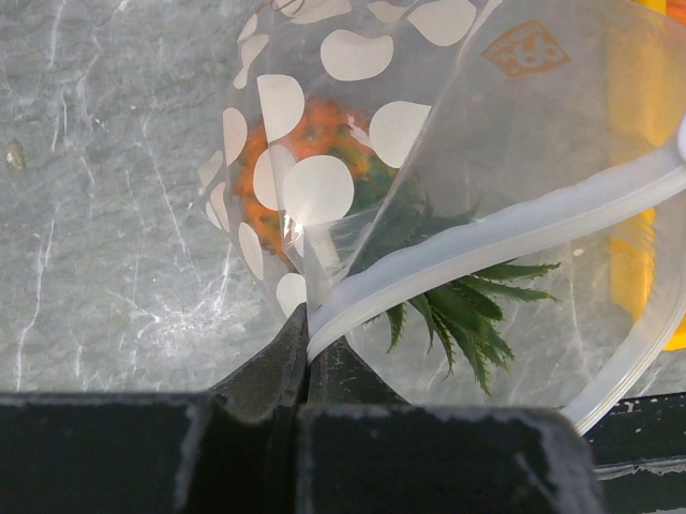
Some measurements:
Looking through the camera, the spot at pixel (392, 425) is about 33 millimetres away.
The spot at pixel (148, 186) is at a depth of 328 millimetres.
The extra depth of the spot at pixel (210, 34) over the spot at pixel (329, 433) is 274 millimetres.
